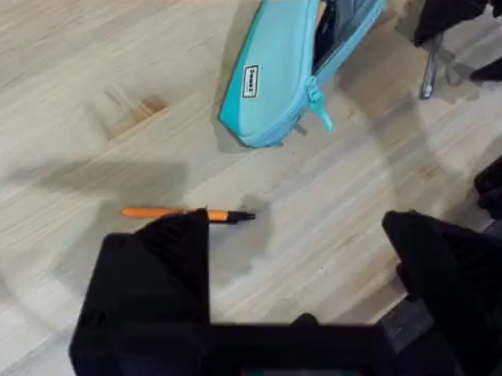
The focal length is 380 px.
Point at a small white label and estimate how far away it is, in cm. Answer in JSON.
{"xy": [251, 70], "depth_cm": 39.3}
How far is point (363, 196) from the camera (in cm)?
47.9
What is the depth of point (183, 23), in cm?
42.1
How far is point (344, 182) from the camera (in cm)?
47.3
